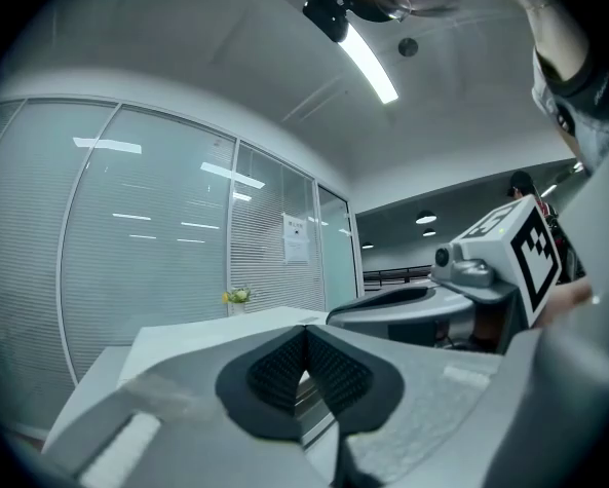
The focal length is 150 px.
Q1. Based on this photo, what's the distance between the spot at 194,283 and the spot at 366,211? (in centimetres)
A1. 258.9 centimetres.

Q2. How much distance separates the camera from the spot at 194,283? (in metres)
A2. 0.840 metres.

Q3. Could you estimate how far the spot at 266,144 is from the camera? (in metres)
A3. 1.492 metres.

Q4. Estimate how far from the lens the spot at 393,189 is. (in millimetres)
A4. 2236 millimetres.

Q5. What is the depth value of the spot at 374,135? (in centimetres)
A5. 247.7 centimetres.

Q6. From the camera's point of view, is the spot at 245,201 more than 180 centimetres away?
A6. No.

